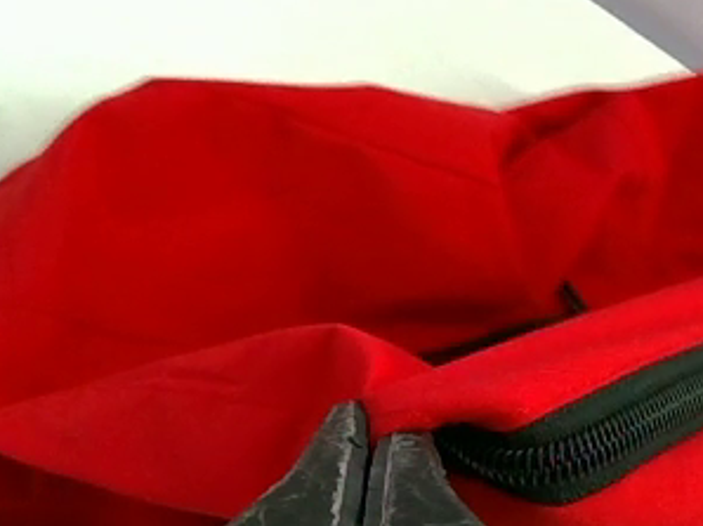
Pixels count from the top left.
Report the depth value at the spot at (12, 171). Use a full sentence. The picture puts the spot at (12, 171) at a depth of 30.2 cm.
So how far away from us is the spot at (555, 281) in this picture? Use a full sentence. The estimated depth of the spot at (555, 281) from the camera is 37.1 cm.
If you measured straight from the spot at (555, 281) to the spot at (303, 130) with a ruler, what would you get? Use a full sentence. The distance of the spot at (555, 281) from the spot at (303, 130) is about 12.1 cm.
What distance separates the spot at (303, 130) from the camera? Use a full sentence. Seen from the camera, the spot at (303, 130) lies at a depth of 32.7 cm.
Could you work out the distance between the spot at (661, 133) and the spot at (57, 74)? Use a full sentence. In the real scene, the spot at (661, 133) and the spot at (57, 74) are separated by 25.1 cm, point to point.
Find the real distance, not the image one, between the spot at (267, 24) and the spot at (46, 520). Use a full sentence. From the spot at (267, 24) to the spot at (46, 520) it is 25.4 cm.
